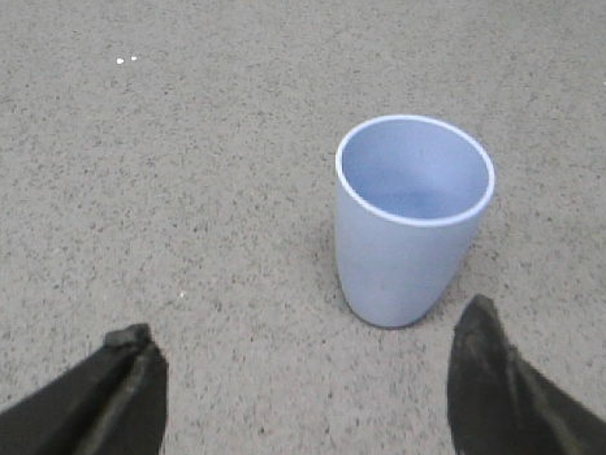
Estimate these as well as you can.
- farther from lens, the point at column 598, row 401 or the point at column 462, row 427: The point at column 598, row 401.
- lens-to-point at column 389, row 91 distance: 20.9 inches.
- depth reading for the point at column 401, row 5: 24.7 inches.
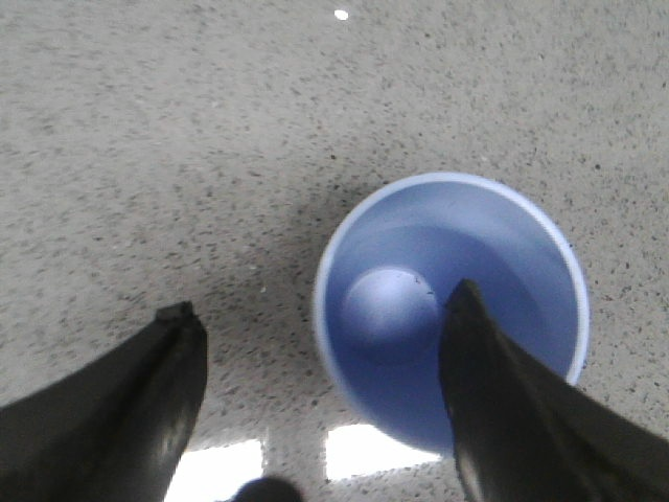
- farther from lens, the point at column 531, row 38 or the point at column 362, row 204: The point at column 531, row 38.
- lens-to-point at column 27, row 40 distance: 10.6 inches.
- depth reading for the point at column 573, row 135: 10.8 inches.
